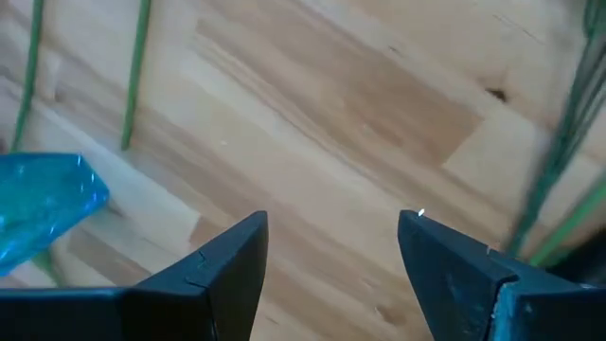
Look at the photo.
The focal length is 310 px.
Less than 0.3 metres from the camera: is that where pixel [321, 206] is? Answer yes or no. yes
What's the camera depth reading for pixel [415, 155], in m? Reply in plain English. It's 0.178 metres away.
Work out which of pixel [6, 221] and pixel [7, 29] is closer to the camera. Reply in plain English. Pretty sure it's pixel [6, 221].
I need to know: is pixel [246, 278] over 0.1 metres from the camera? Answer yes or no. no
in the picture how much farther away pixel [235, 209] is than pixel [468, 149]
Answer in m. Reply in plain English. About 0.054 metres further away.
For this image, determine the depth of the wooden table @ [322, 123]. Answer in m. Reply in plain English. 0.186 metres, roughly.
